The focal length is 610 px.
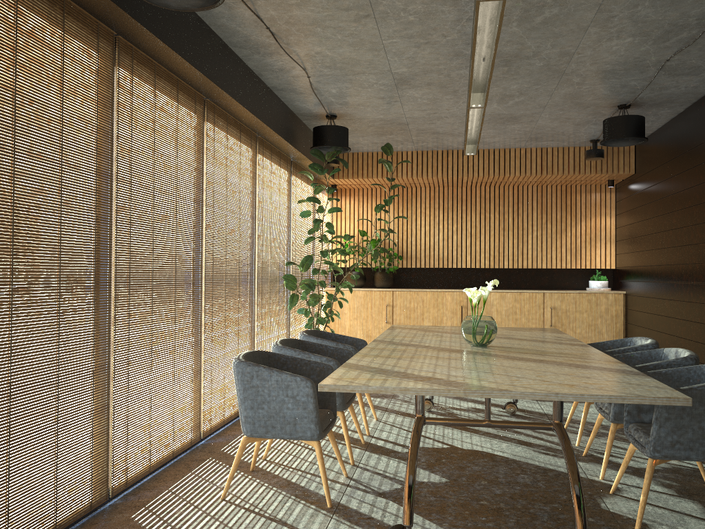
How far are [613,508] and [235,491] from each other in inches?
98.7

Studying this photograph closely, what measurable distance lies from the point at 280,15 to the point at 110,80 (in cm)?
146

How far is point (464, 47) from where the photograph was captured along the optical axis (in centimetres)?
533

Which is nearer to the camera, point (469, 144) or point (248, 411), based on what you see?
point (248, 411)

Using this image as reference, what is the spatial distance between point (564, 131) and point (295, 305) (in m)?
4.39

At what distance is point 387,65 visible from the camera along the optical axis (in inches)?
228

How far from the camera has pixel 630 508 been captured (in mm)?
3956

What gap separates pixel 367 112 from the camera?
7.50 metres

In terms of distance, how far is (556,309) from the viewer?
389 inches

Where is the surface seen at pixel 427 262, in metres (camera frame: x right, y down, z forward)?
(1.34, -0.04, 10.82)

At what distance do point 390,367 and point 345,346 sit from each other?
197 cm

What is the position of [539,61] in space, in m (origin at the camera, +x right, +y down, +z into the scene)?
(1.74, -1.88, 5.67)

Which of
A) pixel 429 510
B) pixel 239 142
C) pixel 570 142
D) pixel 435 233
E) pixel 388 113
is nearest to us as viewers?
pixel 429 510

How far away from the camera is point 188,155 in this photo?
5.12m

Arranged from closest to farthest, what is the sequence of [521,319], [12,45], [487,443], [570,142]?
[12,45] < [487,443] < [570,142] < [521,319]

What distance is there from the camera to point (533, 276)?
1072 cm

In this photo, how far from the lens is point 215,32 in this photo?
16.5 ft

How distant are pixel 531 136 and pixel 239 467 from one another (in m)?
6.26

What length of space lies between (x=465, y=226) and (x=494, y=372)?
7.31 metres

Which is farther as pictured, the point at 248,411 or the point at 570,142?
the point at 570,142

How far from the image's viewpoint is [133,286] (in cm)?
425

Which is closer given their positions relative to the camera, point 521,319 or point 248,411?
point 248,411

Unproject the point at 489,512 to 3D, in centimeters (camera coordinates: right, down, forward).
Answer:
(87, 157, 388)
